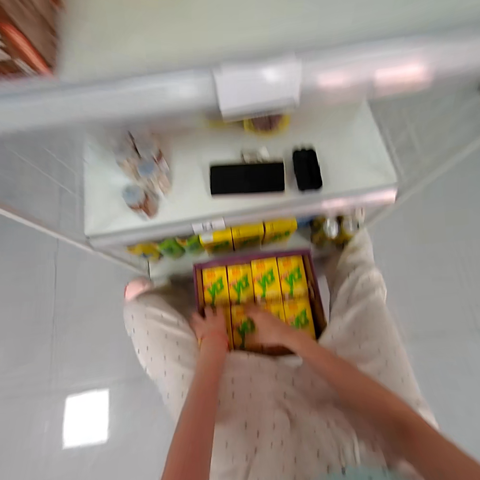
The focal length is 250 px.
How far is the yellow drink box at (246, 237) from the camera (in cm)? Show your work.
Edge pixels: (233, 240), (264, 233)
Real size ≈ 10.2 cm
Apparent size = √((264 − 233)² + (240 − 233)²) = 32 px
Depth = focal length × real size ÷ apparent size = 250 × 10.2 ÷ 32 = 79.7 cm
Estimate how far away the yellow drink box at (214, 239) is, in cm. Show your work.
Edge pixels: (200, 242), (232, 235)
Real size ≈ 10.2 cm
Apparent size = √((232 − 200)² + (242 − 235)²) = 33 px
Depth = focal length × real size ÷ apparent size = 250 × 10.2 ÷ 33 = 77.3 cm
